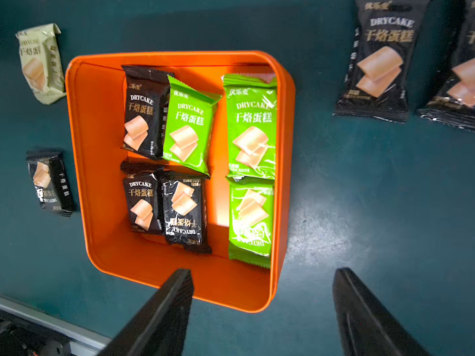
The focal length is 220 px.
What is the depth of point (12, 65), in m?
0.287
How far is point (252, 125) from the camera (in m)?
0.180
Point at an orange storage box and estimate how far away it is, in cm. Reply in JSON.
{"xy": [231, 283], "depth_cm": 20.7}
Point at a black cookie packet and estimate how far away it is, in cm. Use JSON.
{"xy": [44, 163], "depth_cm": 27.8}
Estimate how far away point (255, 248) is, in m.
0.213
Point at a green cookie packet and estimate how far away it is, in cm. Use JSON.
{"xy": [192, 106], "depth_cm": 20.9}
